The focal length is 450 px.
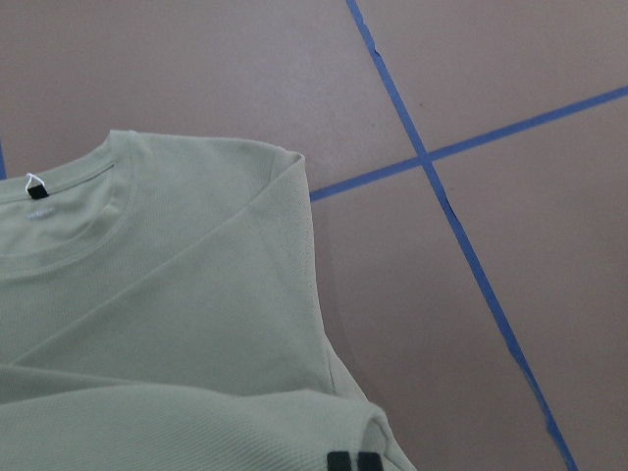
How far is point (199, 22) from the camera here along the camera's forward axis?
1.631 feet

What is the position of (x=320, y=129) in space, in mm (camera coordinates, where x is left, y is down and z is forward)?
(-5, -105, 455)

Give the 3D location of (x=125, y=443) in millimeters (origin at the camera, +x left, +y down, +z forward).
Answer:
(98, 108, 234)

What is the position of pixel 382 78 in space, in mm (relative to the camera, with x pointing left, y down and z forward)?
(-70, -162, 473)

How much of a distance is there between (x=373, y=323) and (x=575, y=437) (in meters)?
0.184

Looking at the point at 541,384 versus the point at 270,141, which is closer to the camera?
the point at 541,384

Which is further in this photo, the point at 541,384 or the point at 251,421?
the point at 541,384

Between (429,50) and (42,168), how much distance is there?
16.16 inches

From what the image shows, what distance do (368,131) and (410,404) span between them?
0.256 metres

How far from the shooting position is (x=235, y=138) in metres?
0.450

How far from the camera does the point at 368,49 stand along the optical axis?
48.4 cm

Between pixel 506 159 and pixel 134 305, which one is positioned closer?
pixel 134 305

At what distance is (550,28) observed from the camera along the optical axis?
1.612 ft

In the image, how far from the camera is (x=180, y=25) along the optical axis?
496mm

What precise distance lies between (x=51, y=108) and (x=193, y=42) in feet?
0.528

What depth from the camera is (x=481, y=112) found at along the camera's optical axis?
1.506ft

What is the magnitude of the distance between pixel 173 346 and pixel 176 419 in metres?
0.155

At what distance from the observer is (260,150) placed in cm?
43.6

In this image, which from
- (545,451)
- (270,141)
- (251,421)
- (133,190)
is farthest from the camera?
(270,141)

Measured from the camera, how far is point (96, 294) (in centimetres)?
39.1

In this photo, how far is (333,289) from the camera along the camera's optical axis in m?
0.403

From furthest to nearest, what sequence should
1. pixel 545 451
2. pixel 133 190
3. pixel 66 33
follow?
pixel 66 33 → pixel 133 190 → pixel 545 451

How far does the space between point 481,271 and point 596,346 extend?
11.2cm
